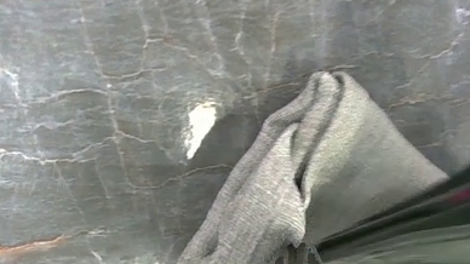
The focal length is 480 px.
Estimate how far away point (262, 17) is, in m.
0.154
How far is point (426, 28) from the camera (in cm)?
18.4
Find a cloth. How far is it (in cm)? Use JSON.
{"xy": [327, 164], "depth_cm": 16.3}
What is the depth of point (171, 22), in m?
0.142
